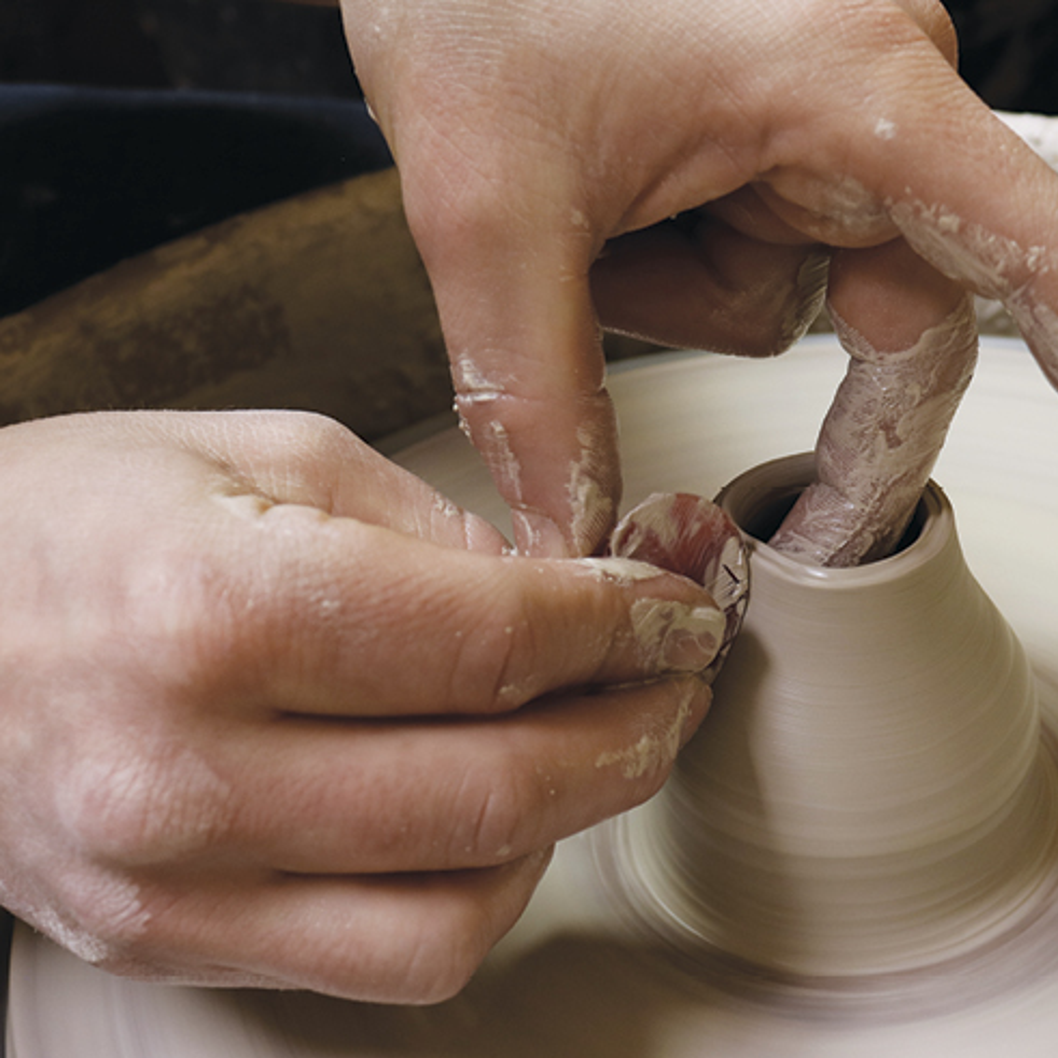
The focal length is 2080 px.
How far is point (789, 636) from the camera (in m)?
0.321
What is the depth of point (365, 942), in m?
0.292
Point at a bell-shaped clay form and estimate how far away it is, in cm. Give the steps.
Position in the image: (858, 768)
Opposite edges: (798, 975), (936, 488)
Span in the image = √((936 − 798)² + (975 − 488)²) = 506 px
Physical span ≈ 8.0 cm
Depth = focal length × physical span / span in the image = 2080 × 8.0 / 506 = 32.9 cm
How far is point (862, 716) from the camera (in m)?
0.322
